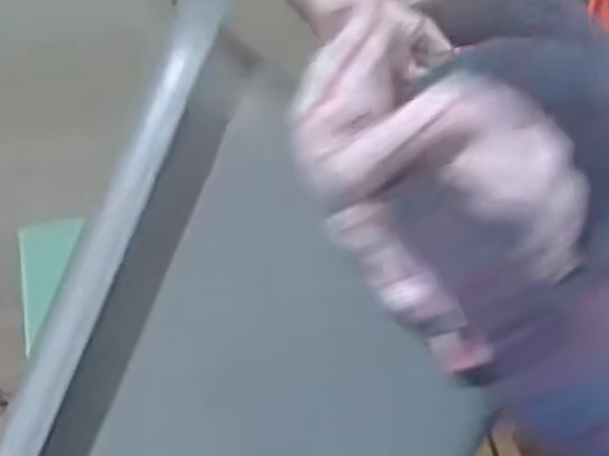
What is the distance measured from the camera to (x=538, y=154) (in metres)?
0.224

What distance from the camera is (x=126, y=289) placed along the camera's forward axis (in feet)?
0.783

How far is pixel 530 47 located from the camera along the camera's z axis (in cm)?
25.1

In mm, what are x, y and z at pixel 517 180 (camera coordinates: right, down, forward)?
(56, -12, 226)

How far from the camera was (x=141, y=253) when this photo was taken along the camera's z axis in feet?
0.782

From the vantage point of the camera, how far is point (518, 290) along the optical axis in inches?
9.38

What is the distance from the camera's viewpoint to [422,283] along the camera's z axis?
9.40 inches

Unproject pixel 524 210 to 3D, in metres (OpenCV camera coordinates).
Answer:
(0.059, -0.005, 0.229)

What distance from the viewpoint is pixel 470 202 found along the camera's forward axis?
0.751ft

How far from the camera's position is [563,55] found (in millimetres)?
247

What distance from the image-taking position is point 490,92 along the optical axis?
21.9 centimetres

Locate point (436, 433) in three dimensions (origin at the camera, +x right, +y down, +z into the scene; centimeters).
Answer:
(4.2, 6.6, 27.1)
